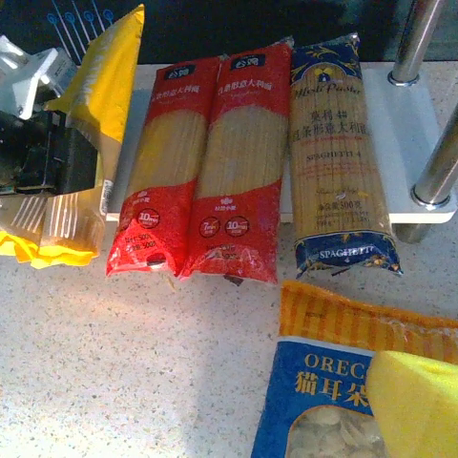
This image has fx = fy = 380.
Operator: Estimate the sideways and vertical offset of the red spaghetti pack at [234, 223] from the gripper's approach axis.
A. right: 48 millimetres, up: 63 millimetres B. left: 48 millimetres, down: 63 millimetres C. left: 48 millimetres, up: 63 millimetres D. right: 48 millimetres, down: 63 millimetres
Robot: D
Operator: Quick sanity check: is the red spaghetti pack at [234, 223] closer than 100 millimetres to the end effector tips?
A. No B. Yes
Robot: A
